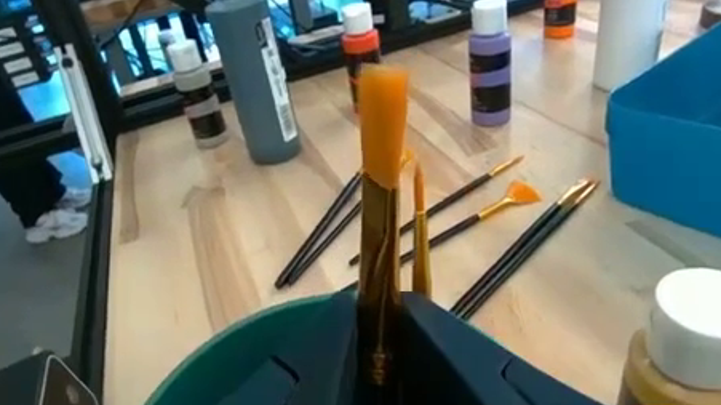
**Question:** Would shoving the orange-tipped brush at 520,194 leftward bring it closer to the middle of the picture?
a: yes
b: no
**Answer:** a

**Question:** Moving at the same steady speed straight from the camera, which could the gripper reach first, the orange-tipped brush at 520,194 or the small yellow bottle at 694,375?
a: the orange-tipped brush
b: the small yellow bottle
**Answer:** b

**Question:** Measuring x from the photo's centre, increasing to the left, is the small yellow bottle at 694,375's horizontal error negative or positive?
a: negative
b: positive
**Answer:** a

**Question:** Would a depth camera at this viewpoint give the orange-tipped brush at 520,194 a lesser depth reading than the small yellow bottle at 694,375?
a: yes
b: no
**Answer:** b

